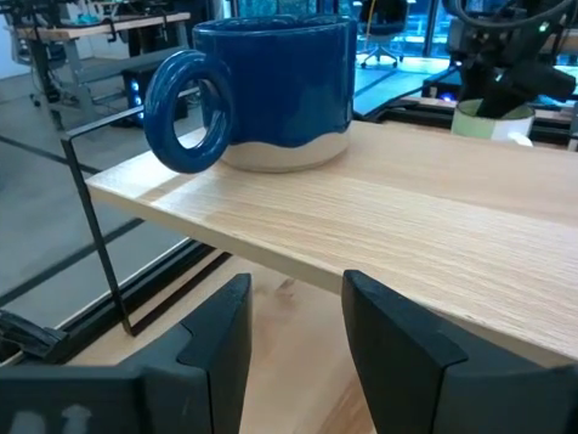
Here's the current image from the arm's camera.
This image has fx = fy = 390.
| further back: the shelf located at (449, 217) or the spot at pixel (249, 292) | The shelf located at (449, 217) |
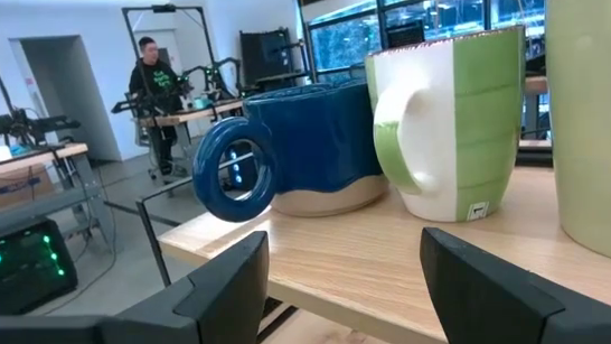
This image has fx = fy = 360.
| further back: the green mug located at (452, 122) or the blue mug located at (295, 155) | The blue mug |
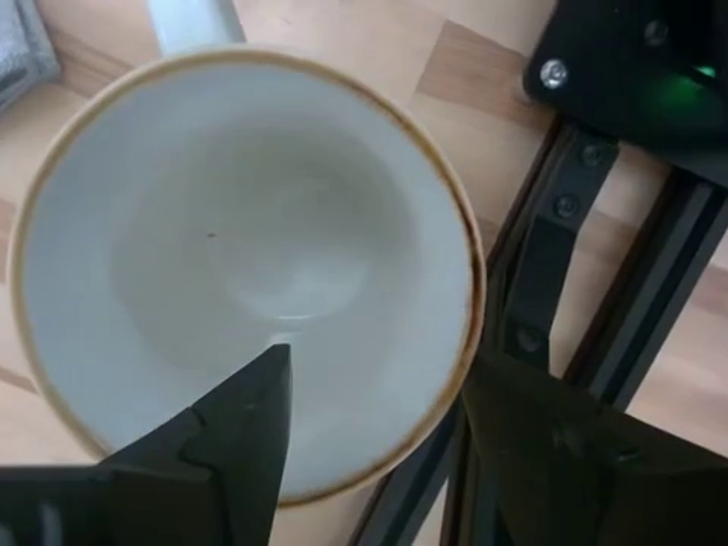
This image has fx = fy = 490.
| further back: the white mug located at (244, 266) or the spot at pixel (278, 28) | The spot at pixel (278, 28) |
